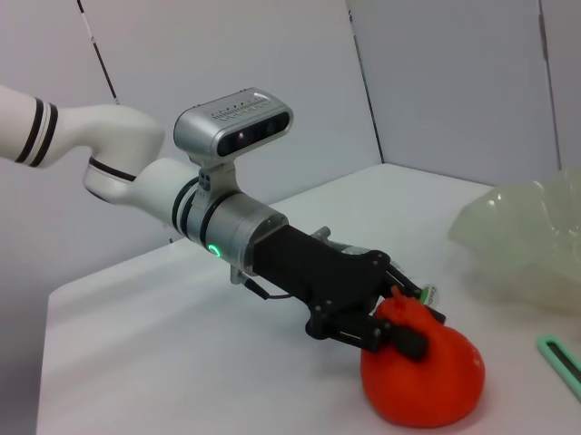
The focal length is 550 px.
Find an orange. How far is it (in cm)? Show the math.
Pixel: (426, 380)
Edge pixels: (380, 416), (449, 327)
Span in the image = sqrt((449 - 380)**2 + (416 - 327)**2) = 113 px
Real span ~ 7.8 cm
Depth = focal length * real span / span in the image = 550 * 7.8 / 113 = 38.0 cm
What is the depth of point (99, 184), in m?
0.522
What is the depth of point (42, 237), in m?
0.851
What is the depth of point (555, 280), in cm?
42.0
